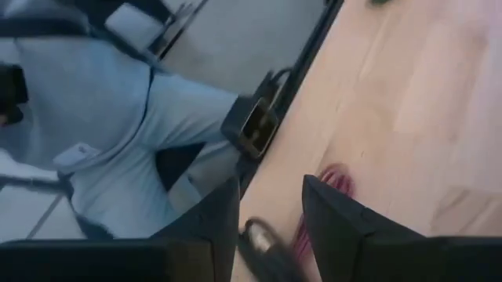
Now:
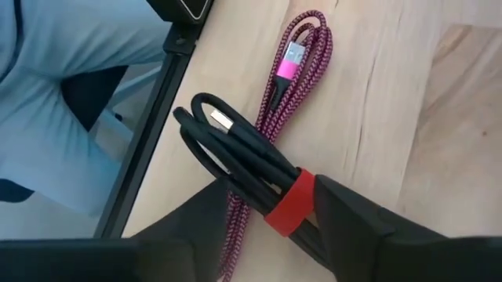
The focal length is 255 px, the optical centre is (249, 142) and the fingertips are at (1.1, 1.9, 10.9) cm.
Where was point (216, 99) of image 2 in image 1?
[265, 222]
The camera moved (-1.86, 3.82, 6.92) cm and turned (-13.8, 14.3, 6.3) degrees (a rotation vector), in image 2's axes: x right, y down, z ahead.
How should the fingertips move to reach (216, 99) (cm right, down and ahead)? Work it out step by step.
Same point in image 1: (265, 222)
Lens distortion: small
Corrected for the turn = (265, 222) rotated by (13.8, -14.3, -6.3) degrees = (206, 160)
Disparity in y = 160 - 99 = 61 px
Pixels from centre = 160 - 142 = 18 px
Depth = (focal length × move down - pixels from centre × move ahead) / disparity = (255 × 3.82 - 18 × 6.92) / 61 = (974.1 - 124.56) / 61 = 849.54 / 61 = 13.9 cm
Right of the camera = (x - centre x) × depth / focal length = (216 - 249) × 13.9 / 255 = -1.8 cm
Down from the camera = (y - centre y) × depth / focal length = (99 - 142) × 13.9 / 255 = -2.3 cm
From the fingertips = (right, down, depth) - fingertips = (-1.8, -2.3, 13.9) - (1.1, 1.9, 10.9) = (-2.9, -4.2, 3.0) cm
Between the fingers? no
